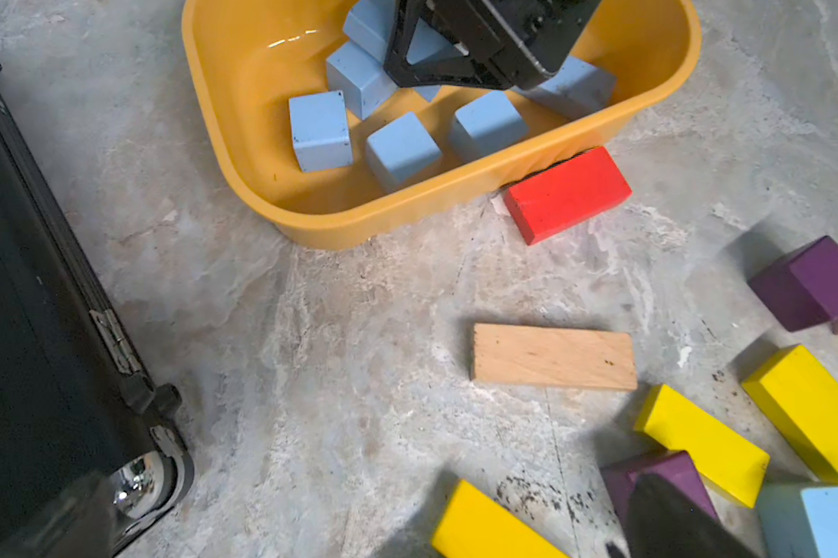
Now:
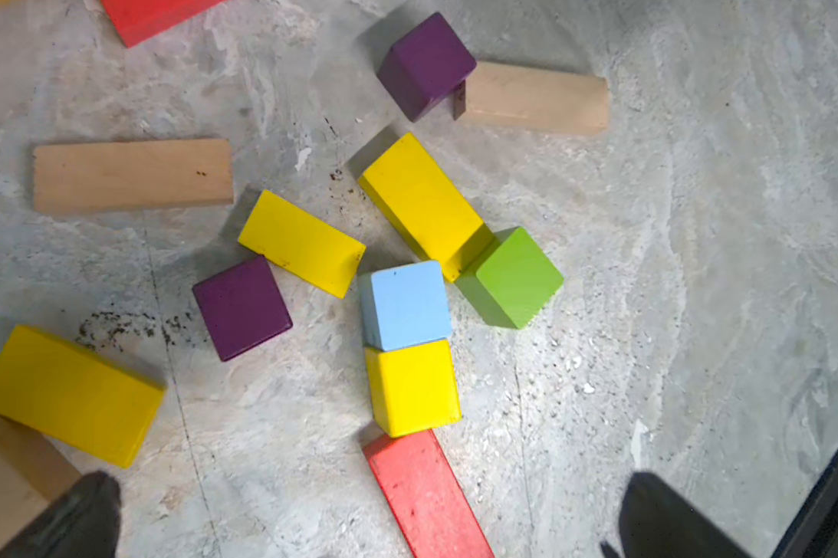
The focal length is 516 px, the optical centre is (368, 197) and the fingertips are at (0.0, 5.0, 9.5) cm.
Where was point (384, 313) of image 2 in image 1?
[821, 536]
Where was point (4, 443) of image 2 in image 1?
out of view
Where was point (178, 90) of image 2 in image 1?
[570, 283]
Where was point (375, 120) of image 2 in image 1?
[750, 327]
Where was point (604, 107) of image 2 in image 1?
out of view
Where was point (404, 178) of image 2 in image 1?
[803, 391]
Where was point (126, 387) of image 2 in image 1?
out of view
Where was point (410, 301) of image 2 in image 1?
out of view
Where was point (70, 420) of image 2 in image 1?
out of view
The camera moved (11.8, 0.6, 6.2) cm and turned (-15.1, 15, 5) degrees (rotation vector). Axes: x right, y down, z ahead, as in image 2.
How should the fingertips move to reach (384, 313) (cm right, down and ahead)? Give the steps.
Same point in image 1: (821, 536)
Lens distortion: small
With the camera's turn undone = (821, 536) rotated by (15.1, -15, -5) degrees = (607, 307)
Disparity in x = 607 - 384 = 223 px
Pixels from centre = 607 - 368 = 239 px
Depth = (focal length × move right - pixels from centre × move ahead) / disparity = (516 × 11.8 - 239 × 6.2) / 223 = (6088.8 - 1481.8) / 223 = 4607 / 223 = 20.7 cm
Right of the camera ≈ 0.7 cm
Down from the camera ≈ 4.3 cm
From the fingertips = (right, down, depth) - fingertips = (0.7, 4.3, 20.7) - (0.0, 5.0, 9.5) = (0.7, -0.7, 11.2) cm
Between the fingers? no
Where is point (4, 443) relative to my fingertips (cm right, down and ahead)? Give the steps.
Same point in image 1: out of view, so can't triangulate
Estimated depth ≈ 17.9 cm
Right of the camera ≈ -12.6 cm
Down from the camera ≈ 8.0 cm
From the fingertips = (right, down, depth) - fingertips = (-12.6, 8.0, 17.9) - (0.0, 5.0, 9.5) = (-12.6, 3.0, 8.4) cm
Between the fingers? no
